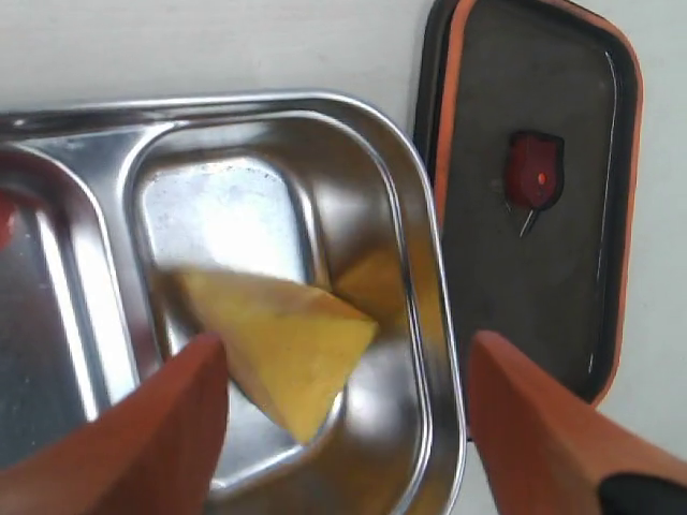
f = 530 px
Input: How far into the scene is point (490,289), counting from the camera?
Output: 26.6 cm
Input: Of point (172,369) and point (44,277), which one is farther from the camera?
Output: point (44,277)
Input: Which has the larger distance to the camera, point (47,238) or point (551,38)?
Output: point (551,38)
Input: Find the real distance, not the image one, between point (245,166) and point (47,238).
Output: 7.0 cm
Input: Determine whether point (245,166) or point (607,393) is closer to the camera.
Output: point (245,166)
